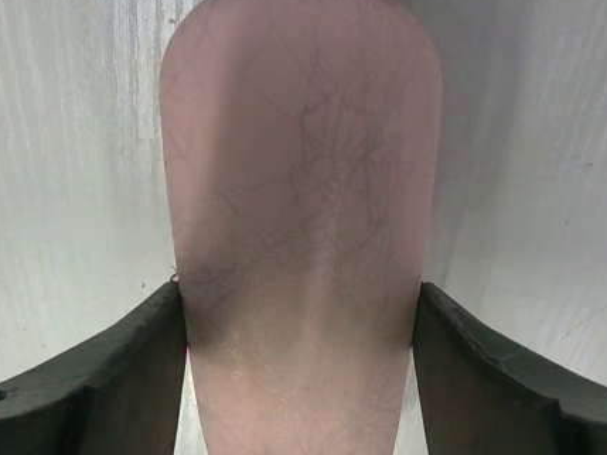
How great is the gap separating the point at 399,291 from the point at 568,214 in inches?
2.15

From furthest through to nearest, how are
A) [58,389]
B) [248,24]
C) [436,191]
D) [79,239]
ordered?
[79,239] → [436,191] → [248,24] → [58,389]

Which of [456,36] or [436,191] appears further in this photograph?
[436,191]

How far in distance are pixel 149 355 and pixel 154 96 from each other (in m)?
0.072

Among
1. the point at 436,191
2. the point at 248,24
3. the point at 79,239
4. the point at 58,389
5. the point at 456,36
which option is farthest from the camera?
the point at 79,239

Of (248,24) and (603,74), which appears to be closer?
(248,24)

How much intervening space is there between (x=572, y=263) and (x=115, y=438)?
129mm

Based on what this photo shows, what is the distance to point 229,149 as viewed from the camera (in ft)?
0.375

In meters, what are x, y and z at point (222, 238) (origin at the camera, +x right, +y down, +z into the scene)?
(-0.018, 0.002, 0.123)

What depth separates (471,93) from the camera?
0.135 metres

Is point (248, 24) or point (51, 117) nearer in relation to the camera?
point (248, 24)

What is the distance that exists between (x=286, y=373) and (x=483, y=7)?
98mm

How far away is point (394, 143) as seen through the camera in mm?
113

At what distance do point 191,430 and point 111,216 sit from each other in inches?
3.83

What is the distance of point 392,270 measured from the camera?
0.128 metres

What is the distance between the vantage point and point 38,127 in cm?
15.4

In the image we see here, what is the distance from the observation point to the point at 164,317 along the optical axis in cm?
11.8

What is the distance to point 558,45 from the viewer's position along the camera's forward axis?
0.126 metres

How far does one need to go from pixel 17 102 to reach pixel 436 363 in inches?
5.08

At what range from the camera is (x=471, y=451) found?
3.84 inches

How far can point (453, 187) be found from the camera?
14.8 cm

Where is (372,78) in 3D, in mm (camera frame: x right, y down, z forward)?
(13, -29, 107)

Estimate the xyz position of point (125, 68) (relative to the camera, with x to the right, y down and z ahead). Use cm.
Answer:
(-4.6, -4.1, 14.2)
